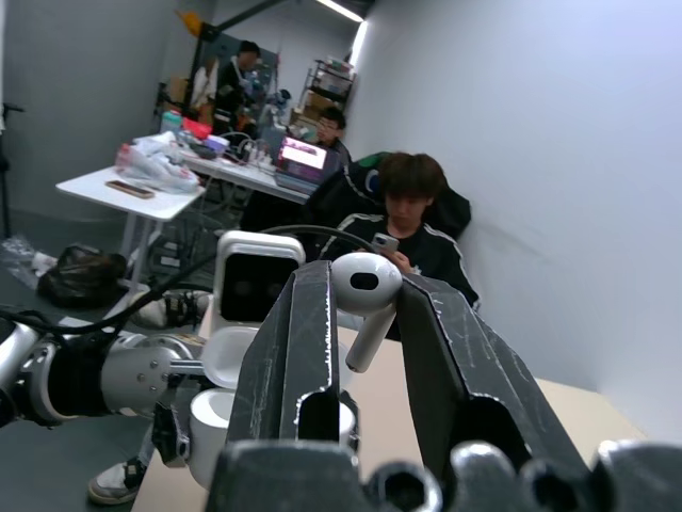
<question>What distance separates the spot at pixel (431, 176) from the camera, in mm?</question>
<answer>approximately 1210 mm</answer>
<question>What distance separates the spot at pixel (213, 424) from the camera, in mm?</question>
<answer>approximately 170 mm</answer>
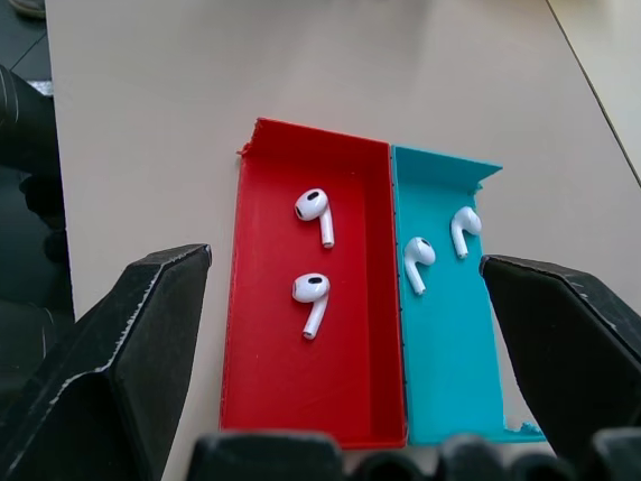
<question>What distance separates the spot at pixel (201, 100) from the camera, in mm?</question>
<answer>approximately 249 mm</answer>
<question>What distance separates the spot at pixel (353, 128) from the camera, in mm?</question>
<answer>approximately 274 mm</answer>
